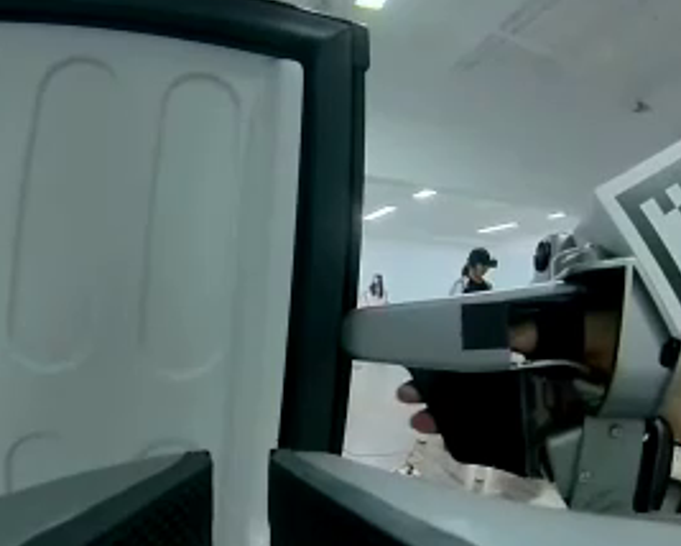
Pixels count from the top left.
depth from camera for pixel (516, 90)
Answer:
353.8 cm.
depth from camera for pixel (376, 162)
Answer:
346.0 cm.
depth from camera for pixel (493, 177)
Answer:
397.2 cm.
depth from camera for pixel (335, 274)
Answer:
17.6 cm.
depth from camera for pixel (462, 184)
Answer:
387.6 cm.
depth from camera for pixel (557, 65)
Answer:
320.2 cm.
